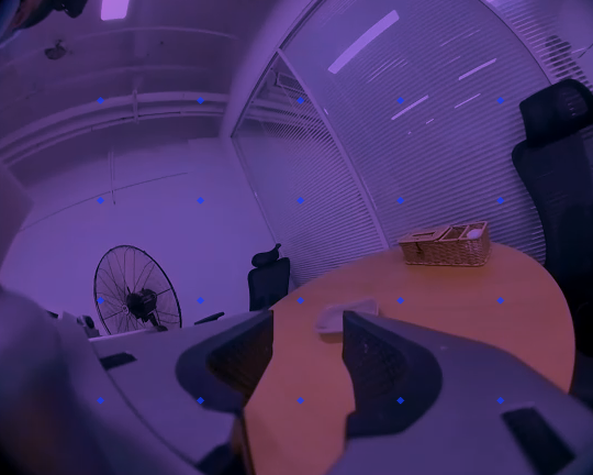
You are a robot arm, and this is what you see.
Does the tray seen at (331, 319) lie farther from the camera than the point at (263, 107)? nope
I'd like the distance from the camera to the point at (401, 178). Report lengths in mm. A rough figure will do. The depth is 744 millimeters.
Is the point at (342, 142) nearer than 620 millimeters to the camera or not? nope
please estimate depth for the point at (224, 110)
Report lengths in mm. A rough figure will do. 1683 millimeters, roughly.
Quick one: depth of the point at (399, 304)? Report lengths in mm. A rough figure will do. Looks like 421 millimeters.
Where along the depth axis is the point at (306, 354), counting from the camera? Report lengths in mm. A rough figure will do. It's 401 millimeters away.
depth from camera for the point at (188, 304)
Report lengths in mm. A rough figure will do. About 1418 millimeters from the camera.
